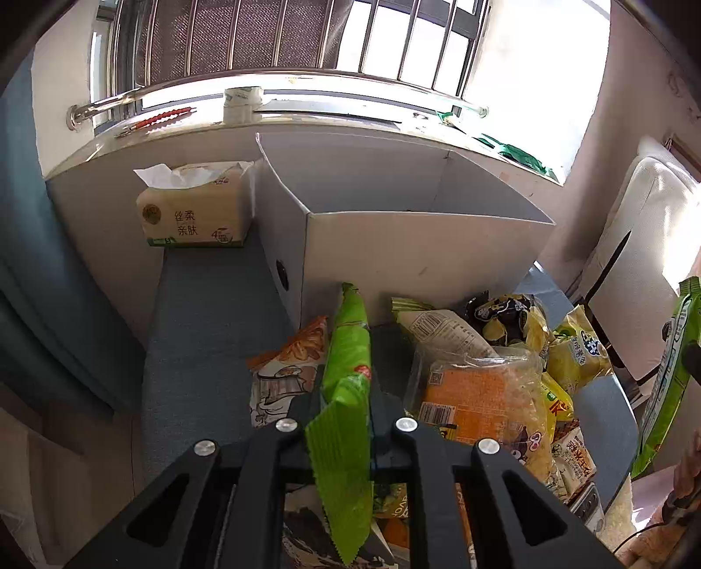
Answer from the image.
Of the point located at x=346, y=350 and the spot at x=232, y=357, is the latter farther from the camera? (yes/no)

Yes.

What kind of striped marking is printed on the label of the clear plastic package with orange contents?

A barcode

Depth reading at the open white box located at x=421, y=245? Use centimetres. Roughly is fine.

Somewhere near 19 cm.

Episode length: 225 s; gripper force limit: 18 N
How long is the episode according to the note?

225 s

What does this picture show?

A gripper holds a green packet above a pile of snack packages, with an open white box and a tissue pack near a window.

